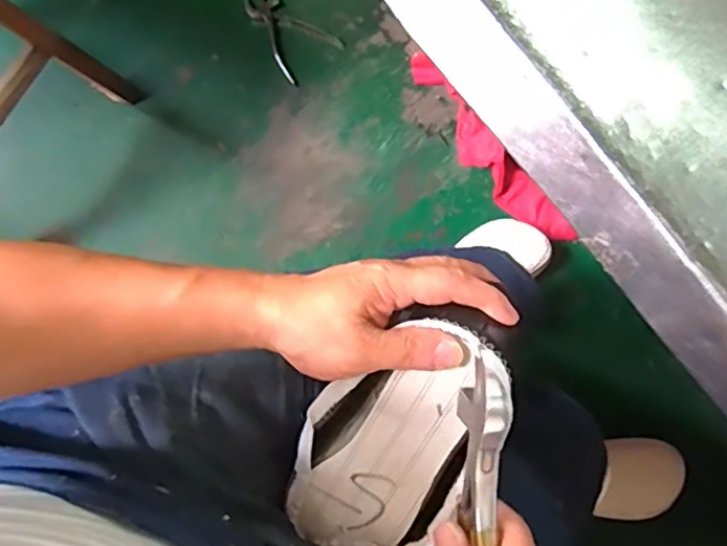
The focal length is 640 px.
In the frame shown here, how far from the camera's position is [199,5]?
1125 millimetres

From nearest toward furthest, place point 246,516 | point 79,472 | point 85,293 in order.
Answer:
point 85,293
point 79,472
point 246,516

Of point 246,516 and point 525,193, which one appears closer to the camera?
point 246,516

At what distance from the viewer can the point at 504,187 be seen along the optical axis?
1047 mm

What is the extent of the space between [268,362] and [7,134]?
82.4 centimetres

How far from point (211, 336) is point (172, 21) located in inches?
36.08

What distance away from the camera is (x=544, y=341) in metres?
1.068

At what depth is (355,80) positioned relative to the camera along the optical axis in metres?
1.089

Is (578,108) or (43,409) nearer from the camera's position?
(578,108)

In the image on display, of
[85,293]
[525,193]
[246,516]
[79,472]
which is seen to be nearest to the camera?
[85,293]

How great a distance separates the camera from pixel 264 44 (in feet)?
3.607

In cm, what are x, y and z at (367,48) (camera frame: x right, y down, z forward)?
(0.6, -38.9, 109.8)

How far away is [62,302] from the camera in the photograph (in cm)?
34.7

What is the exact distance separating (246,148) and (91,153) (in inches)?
12.01

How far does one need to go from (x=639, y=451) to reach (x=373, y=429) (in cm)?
63.4

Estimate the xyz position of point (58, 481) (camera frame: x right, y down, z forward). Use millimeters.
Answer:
(-183, 125, 386)

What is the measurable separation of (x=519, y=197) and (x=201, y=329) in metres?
0.776

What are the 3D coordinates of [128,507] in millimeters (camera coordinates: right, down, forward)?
(-136, 135, 372)

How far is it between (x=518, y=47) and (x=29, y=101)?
923 mm

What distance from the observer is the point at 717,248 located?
35.4 cm

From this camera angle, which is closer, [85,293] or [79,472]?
[85,293]

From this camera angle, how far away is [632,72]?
14.72 inches

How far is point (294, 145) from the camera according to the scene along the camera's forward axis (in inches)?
42.24
